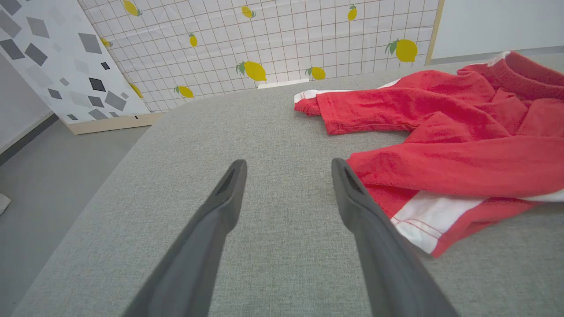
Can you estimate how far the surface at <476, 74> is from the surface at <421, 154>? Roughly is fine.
0.16 meters.

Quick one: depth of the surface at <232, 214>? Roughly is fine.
0.08 meters.

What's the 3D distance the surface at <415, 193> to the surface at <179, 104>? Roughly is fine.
1.06 meters.

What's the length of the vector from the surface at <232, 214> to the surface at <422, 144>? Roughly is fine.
0.18 meters.

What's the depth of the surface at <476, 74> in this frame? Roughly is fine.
0.25 meters.

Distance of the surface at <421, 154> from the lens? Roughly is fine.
0.18 meters.

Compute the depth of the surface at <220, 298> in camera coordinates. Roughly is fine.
0.16 meters.

